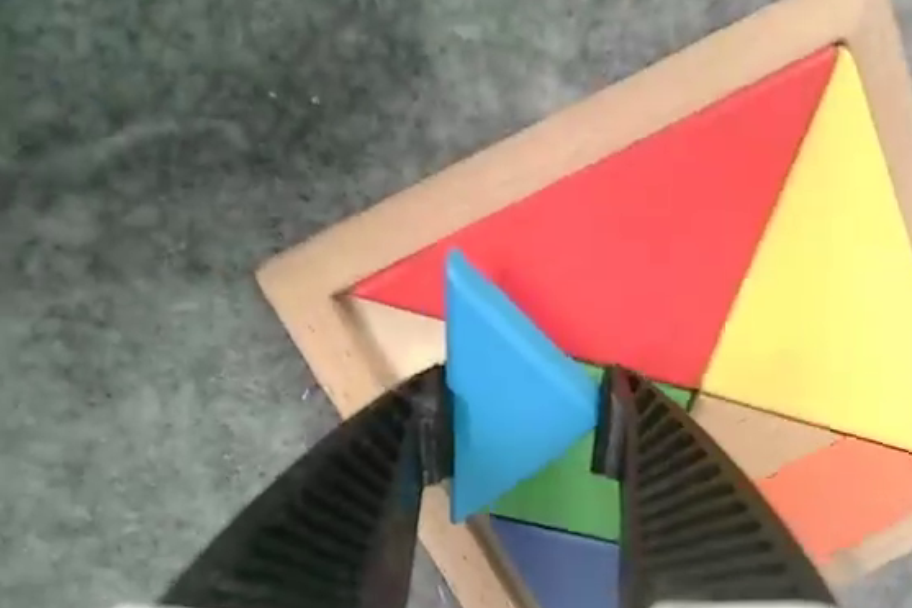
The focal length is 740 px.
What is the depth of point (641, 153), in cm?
13.1
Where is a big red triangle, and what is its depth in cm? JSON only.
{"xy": [626, 256], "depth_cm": 13.4}
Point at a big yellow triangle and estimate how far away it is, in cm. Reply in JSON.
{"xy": [830, 343], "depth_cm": 14.6}
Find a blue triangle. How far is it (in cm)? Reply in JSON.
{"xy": [524, 399], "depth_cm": 12.0}
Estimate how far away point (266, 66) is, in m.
0.12
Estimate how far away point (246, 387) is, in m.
0.14
